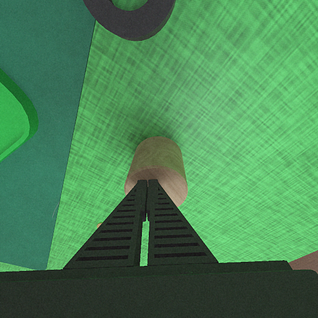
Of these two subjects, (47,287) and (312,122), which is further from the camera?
(312,122)

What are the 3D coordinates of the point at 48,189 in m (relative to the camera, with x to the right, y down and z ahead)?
(-0.136, 0.038, 0.194)

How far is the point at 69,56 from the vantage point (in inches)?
4.69

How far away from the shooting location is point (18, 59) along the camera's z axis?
0.398 feet

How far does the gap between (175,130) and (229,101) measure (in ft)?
0.170

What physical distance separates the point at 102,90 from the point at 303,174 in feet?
0.728

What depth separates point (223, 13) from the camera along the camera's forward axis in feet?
0.342

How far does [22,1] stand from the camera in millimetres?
104

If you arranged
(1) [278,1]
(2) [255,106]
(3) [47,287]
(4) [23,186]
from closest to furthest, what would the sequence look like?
(3) [47,287] → (1) [278,1] → (2) [255,106] → (4) [23,186]

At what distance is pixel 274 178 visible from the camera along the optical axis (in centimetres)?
17.4

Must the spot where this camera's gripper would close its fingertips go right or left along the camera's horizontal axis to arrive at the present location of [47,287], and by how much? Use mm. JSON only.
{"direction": "left", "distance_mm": 28}

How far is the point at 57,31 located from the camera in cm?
11.1

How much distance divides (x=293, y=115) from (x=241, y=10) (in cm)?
9.4

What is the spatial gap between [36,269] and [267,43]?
1.572 feet

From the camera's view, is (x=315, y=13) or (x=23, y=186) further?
(x=23, y=186)

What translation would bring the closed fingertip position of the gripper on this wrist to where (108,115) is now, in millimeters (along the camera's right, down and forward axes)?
(-39, -58, 29)

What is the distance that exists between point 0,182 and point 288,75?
315 mm

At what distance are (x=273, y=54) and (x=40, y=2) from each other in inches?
6.48

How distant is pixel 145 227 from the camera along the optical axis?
23.0cm

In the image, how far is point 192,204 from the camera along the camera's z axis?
7.89 inches

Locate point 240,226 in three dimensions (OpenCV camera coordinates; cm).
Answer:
(11.5, 9.6, 22.1)

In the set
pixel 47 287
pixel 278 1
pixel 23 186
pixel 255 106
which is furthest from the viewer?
pixel 23 186

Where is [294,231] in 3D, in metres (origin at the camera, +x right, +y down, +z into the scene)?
(0.192, 0.104, 0.223)

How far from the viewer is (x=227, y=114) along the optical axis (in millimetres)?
139

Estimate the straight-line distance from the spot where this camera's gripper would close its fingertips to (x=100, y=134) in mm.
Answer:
77

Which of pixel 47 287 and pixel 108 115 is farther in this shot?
pixel 108 115
